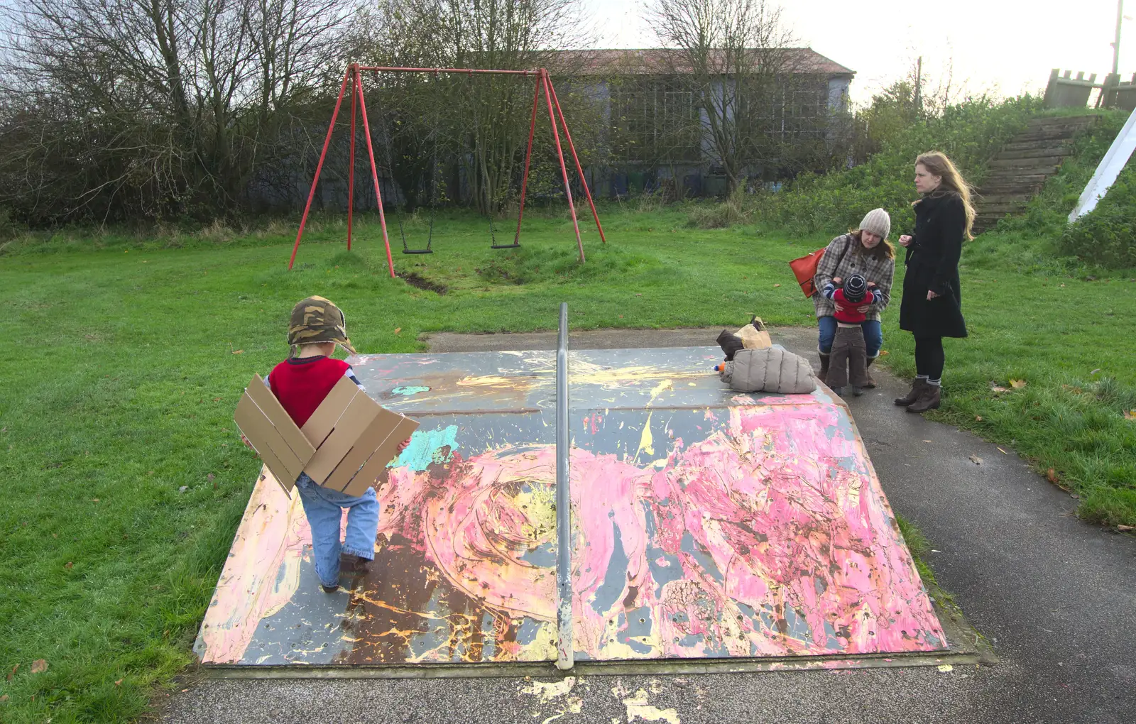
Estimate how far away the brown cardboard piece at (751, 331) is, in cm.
494.5
